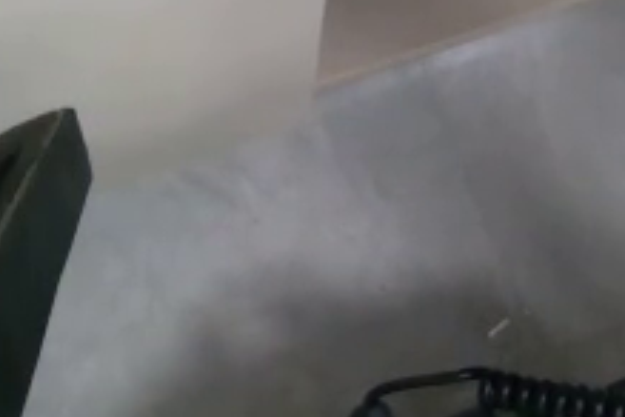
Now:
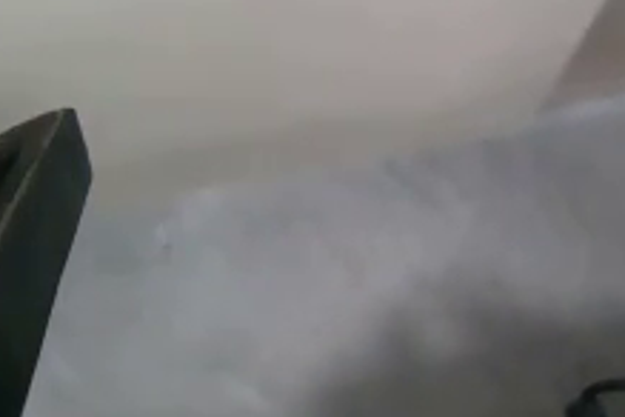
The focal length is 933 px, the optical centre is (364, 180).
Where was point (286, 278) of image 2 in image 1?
[84, 302]
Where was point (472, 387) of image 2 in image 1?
[292, 385]
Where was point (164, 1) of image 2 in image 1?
out of view
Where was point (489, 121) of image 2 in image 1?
[260, 119]
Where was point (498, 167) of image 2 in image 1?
[295, 152]
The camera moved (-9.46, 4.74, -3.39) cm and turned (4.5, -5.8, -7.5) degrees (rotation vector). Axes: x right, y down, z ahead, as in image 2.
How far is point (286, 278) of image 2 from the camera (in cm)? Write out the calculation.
Match in image 1: (84, 302)
Lens distortion: small
With the camera's turn undone = (84, 302) rotated by (-4.5, 5.8, 7.5) degrees = (163, 342)
Shift in x = 163 - 286 = -123 px
Pixels from centre = 163 - 364 = -201 px
Depth = (focal length · move right - pixels from centre · move ahead) / shift = (933 · (-9.46) - (-201) · (-3.39)) / (-123) = (-8826.18 - 681.39) / (-123) = -9507.57 / (-123) = 77.3 cm
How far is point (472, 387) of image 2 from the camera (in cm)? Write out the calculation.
Match in image 1: (292, 385)
Lens distortion: small
With the camera's turn undone = (292, 385) rotated by (-4.5, 5.8, 7.5) degrees = (354, 457)
Shift in x = 354 - 472 = -118 px
Pixels from centre = 354 - 364 = -10 px
Depth = (focal length · move right - pixels from centre · move ahead) / shift = (933 · (-9.46) - (-10) · (-3.39)) / (-118) = (-8826.18 - 33.9) / (-118) = -8860.08 / (-118) = 75.1 cm
